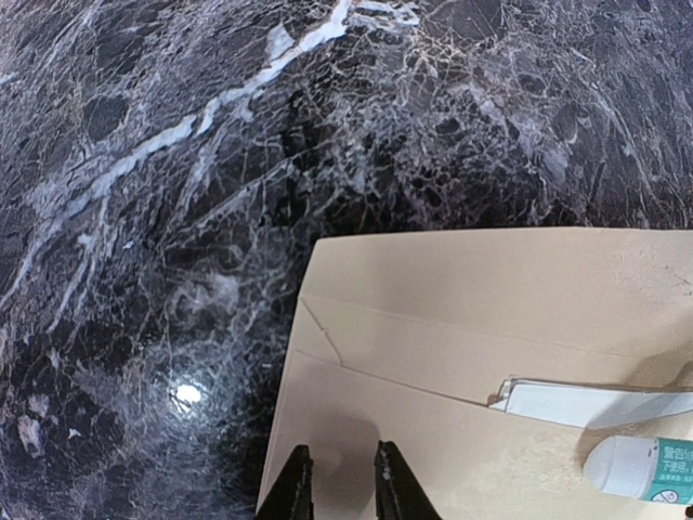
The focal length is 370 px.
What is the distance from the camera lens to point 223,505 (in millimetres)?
94

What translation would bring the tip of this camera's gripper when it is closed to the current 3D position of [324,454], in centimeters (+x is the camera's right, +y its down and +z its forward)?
(-0.6, 0.1, 0.3)

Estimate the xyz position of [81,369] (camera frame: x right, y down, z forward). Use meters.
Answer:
(-0.078, 0.033, 0.092)

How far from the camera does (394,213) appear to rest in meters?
0.100

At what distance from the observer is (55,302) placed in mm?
92

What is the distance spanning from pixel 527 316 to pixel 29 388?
0.162m

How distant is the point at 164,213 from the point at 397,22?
3.69 inches

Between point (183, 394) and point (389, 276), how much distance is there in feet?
0.218

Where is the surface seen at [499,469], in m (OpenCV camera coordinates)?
(0.051, 0.066, 0.097)

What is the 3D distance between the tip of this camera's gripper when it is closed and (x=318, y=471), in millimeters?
11

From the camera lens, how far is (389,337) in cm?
9.8

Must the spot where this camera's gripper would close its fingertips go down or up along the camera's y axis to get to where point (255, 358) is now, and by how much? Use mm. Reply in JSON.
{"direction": "up", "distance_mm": 28}

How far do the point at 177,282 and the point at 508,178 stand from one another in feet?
0.331

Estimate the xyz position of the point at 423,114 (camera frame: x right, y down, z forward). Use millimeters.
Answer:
(25, -43, 102)

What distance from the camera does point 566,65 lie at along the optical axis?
0.350 feet

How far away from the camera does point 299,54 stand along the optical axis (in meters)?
0.100

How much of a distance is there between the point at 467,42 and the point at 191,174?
9.7 cm

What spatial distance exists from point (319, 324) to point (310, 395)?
0.066ft

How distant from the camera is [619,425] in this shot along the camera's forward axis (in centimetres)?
9.9

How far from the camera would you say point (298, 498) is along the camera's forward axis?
68 millimetres

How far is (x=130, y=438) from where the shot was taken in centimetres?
9.2

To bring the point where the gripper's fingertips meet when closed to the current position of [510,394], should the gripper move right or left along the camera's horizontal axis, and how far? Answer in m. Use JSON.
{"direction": "right", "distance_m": 0.049}
